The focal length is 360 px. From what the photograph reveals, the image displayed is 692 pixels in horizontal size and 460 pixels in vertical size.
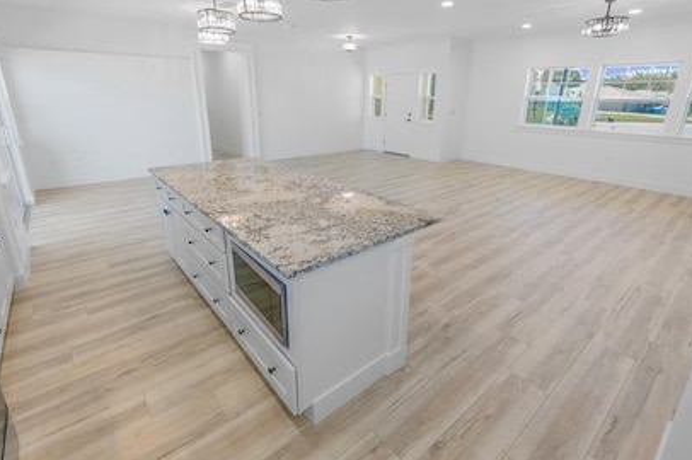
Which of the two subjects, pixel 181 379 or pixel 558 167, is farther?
pixel 558 167

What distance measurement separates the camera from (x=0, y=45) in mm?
4576

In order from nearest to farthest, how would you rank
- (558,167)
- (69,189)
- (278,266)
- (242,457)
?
(278,266), (242,457), (69,189), (558,167)

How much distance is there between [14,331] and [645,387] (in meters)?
3.80

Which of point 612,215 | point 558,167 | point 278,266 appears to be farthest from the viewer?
point 558,167

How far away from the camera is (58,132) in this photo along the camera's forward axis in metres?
5.36

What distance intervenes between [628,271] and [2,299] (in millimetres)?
4762

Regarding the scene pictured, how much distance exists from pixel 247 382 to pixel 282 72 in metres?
6.90

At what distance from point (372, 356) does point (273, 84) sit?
6812 millimetres

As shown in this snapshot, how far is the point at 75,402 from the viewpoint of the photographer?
6.21ft

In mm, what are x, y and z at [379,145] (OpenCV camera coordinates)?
(827, -2211, 8848)

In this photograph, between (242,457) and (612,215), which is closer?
(242,457)

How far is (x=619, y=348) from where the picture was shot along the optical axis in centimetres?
230

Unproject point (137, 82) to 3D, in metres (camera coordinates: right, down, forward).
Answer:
(-3.47, -2.49, 5.69)

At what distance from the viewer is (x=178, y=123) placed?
6.25 m

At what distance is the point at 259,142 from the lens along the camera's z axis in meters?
7.45

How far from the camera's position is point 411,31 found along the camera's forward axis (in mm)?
6196

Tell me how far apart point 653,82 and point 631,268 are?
158 inches

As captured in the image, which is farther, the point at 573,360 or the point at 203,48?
the point at 203,48

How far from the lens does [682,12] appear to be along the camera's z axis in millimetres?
4693

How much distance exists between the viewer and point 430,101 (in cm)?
748

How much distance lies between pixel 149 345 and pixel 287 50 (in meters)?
6.85

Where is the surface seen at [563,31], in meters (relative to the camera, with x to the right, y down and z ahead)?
(3.74, -3.47, 5.84)
